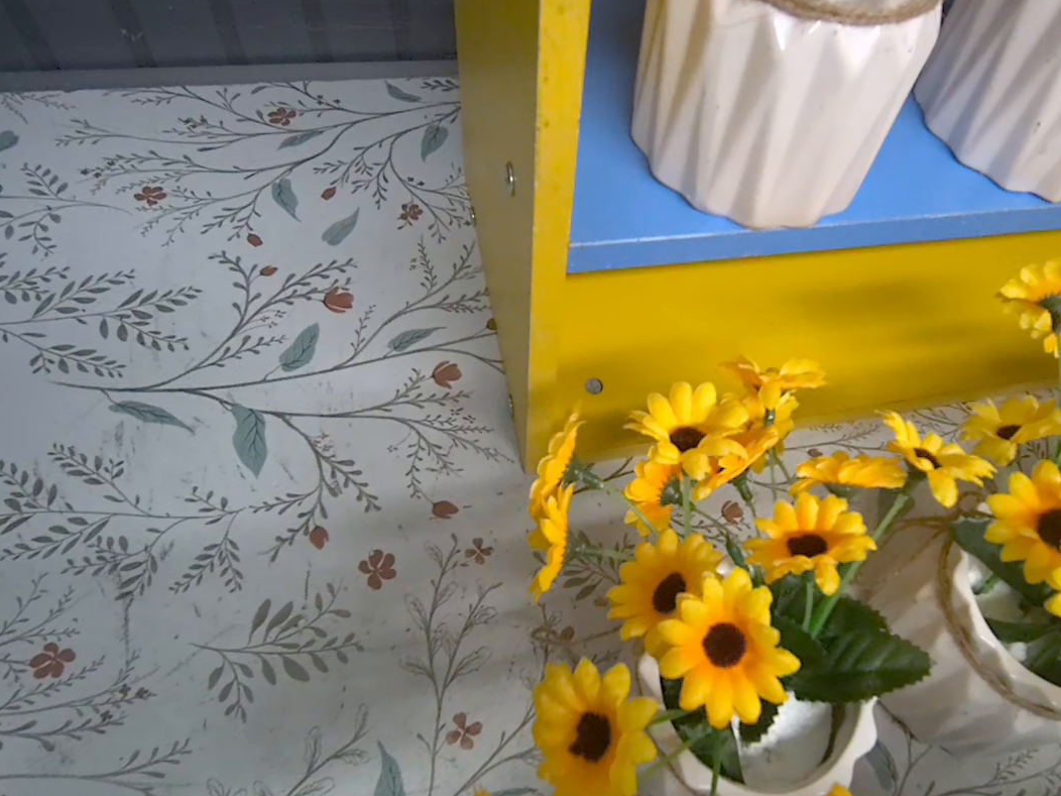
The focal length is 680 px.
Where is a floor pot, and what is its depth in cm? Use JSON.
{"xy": [791, 32], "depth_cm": 18.1}
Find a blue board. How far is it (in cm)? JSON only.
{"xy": [925, 197], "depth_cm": 25.7}
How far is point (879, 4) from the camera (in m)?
0.18
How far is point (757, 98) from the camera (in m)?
0.20
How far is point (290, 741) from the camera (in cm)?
27.1
